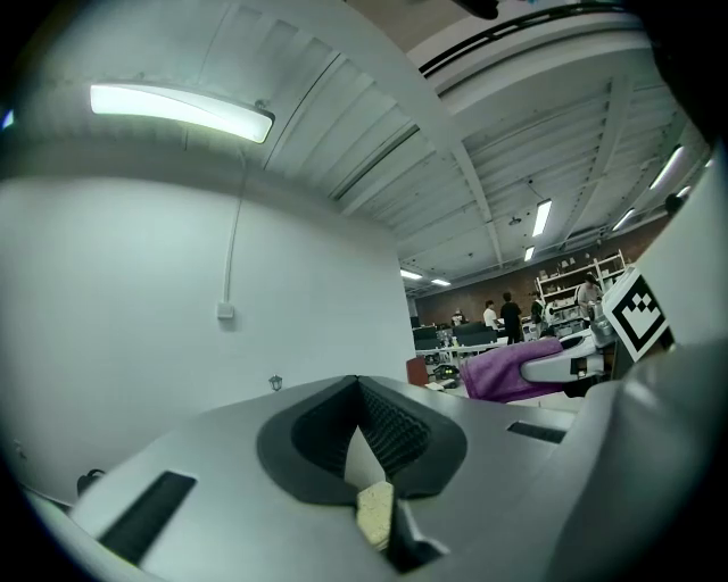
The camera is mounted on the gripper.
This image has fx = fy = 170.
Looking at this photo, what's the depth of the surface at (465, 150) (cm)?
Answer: 106.0 centimeters, roughly.
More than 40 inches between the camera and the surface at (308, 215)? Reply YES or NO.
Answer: YES
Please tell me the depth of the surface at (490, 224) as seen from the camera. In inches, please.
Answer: The surface at (490, 224) sits about 86.8 inches away.
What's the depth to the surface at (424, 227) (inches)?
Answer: Its depth is about 100.1 inches.
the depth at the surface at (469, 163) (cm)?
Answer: It's roughly 118.8 centimeters from the lens.
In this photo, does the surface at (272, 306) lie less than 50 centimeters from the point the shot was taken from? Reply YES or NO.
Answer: NO
